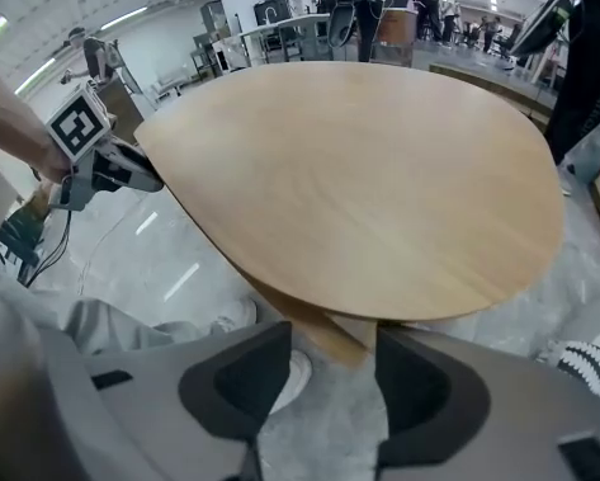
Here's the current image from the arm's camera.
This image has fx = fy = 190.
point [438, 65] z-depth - 117.5 cm
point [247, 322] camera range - 49.3 cm
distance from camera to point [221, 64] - 301.2 cm
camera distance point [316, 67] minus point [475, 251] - 27.6 cm
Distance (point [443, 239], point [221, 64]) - 497.8 cm
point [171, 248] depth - 76.8 cm
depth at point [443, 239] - 9.2 cm
